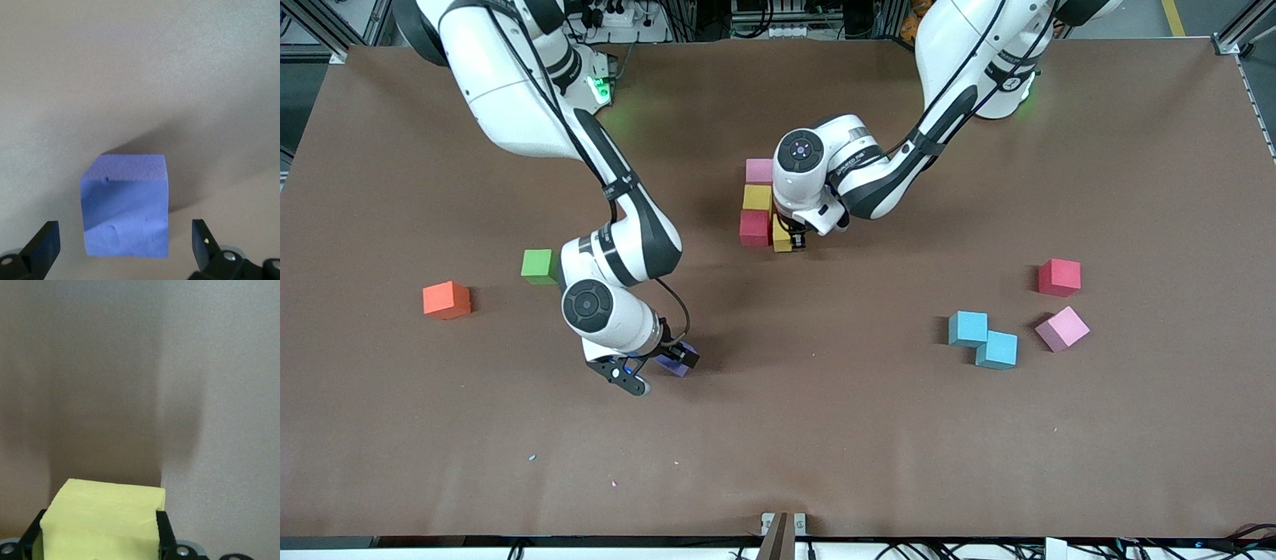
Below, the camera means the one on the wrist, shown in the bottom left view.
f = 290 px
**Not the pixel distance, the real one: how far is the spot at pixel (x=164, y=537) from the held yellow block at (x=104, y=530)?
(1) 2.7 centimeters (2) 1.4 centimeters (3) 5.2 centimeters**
(1)

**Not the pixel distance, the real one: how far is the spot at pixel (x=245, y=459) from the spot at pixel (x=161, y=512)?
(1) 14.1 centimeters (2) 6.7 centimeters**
(2)

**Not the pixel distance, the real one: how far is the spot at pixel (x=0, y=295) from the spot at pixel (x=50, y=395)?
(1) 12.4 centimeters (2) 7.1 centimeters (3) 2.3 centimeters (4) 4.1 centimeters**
(2)

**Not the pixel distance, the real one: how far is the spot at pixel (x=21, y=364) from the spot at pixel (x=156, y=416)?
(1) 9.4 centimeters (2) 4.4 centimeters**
(1)

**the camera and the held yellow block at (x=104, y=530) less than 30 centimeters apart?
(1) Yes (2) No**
(1)

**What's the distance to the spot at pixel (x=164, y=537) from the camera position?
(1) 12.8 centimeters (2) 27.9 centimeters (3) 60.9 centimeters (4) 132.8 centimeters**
(1)

